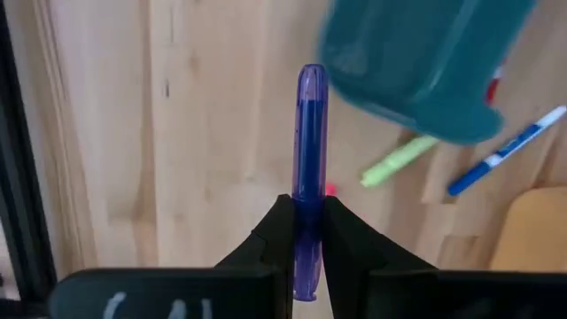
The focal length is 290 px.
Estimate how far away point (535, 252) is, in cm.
28.0
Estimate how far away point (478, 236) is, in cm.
32.8
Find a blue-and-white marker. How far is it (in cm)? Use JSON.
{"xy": [479, 171], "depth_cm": 28.7}
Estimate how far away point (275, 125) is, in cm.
25.1
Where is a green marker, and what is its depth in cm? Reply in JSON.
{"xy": [422, 143], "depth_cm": 26.0}
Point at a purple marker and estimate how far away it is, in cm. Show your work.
Location: (310, 150)
Opposite edges: (304, 300), (313, 65)
Apparent size = √((313 - 304)² + (300 - 65)²) = 235 px
Actual size ≈ 7.6 cm
Depth = focal length · actual size / apparent size = 290 · 7.6 / 235 = 9.4 cm
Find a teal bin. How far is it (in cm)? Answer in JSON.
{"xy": [412, 52], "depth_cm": 24.2}
